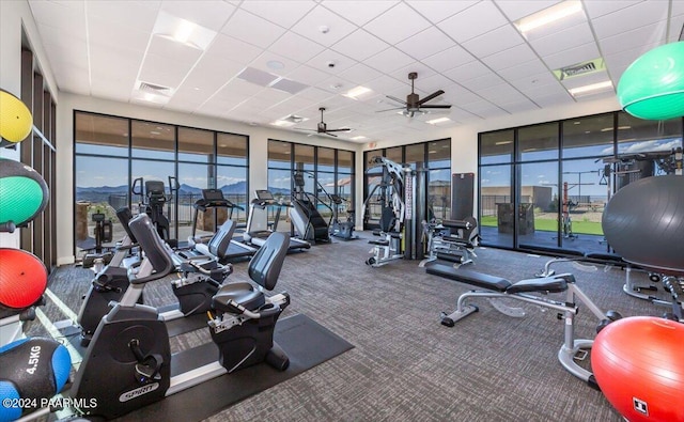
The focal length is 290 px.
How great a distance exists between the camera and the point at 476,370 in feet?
7.54

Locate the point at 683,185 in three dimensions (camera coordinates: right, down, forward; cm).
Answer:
(166, -13, 140)

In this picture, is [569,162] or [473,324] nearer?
[473,324]

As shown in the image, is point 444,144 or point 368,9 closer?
point 368,9

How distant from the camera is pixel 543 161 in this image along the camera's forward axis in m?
7.14

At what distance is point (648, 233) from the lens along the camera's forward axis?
1.44m

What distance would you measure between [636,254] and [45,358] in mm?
3034

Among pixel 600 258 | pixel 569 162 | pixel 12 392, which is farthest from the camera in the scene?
pixel 569 162

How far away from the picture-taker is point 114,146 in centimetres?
656

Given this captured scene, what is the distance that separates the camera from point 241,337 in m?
2.21

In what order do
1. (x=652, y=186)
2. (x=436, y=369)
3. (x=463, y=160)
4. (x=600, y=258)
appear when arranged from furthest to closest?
(x=463, y=160)
(x=600, y=258)
(x=436, y=369)
(x=652, y=186)

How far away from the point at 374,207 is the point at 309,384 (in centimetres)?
959

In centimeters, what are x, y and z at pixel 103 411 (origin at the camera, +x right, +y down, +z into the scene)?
(-142, 120, 171)

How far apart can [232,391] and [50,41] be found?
202 inches

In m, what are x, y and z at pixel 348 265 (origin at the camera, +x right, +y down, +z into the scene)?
(0.14, 1.10, 5.81)

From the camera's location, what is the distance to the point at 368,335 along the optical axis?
2.85m

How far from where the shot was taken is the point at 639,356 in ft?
4.71

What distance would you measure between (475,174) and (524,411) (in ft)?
24.0

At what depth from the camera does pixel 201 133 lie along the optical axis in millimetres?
7871

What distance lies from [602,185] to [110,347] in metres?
8.32

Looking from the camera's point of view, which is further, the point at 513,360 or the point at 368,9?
the point at 368,9

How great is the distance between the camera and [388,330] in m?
2.97

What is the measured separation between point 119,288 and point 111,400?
3.87 feet
